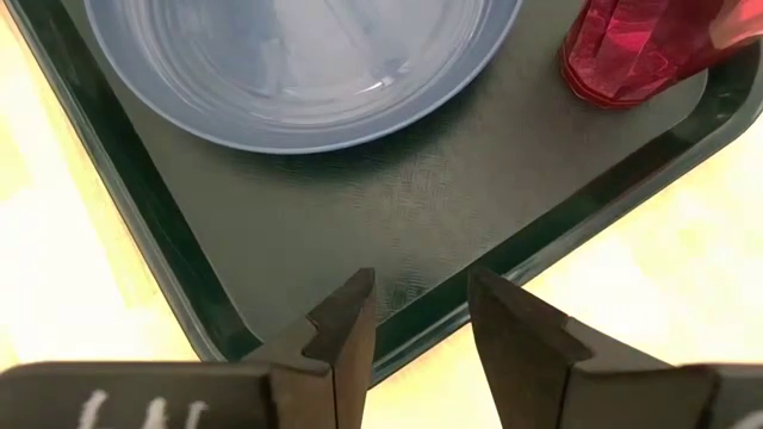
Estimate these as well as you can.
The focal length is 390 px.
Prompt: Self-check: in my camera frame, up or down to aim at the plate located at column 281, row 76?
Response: Up.

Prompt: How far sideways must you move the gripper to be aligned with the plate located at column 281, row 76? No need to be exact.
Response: 0.07 m left.

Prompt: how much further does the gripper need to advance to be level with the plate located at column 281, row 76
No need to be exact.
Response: 0.13 m.

